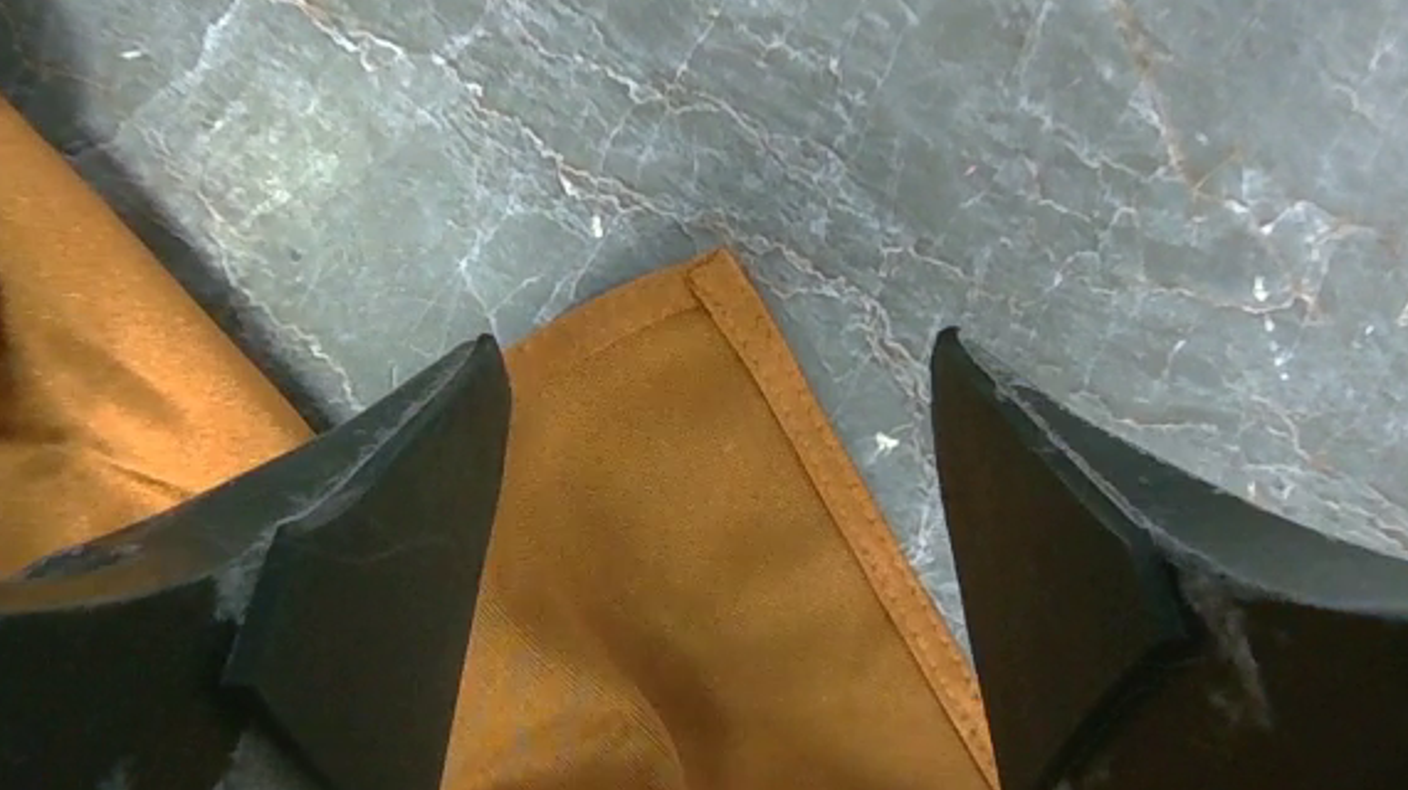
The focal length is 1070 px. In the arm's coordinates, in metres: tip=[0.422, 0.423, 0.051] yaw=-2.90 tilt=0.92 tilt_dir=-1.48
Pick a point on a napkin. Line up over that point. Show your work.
Napkin: pixel (700, 487)
Spot straight below the gripper: (681, 344)
Error right in the picture ~ 0.003 m
Error up in the picture ~ -0.025 m
Picture right, in the arm's axes = (cos(yaw), sin(yaw)) = (cos(-2.90), sin(-2.90)) = (-0.971, -0.239)
Picture up, in the arm's axes = (-sin(yaw), cos(yaw)) = (0.239, -0.971)
Move = error right * picture right + error up * picture up = 0.003 * (-0.971, -0.239) + (-0.025) * (0.239, -0.971) = (-0.009, 0.024) m
Goal = tip + move = (0.422, 0.423) + (-0.009, 0.024) = (0.413, 0.447) m
Length of the move = sqrt((-0.009)**2 + 0.024**2) = 0.026 m
Lined up before moving (within 0.02 m)? 0.026 >= 0.02, so no
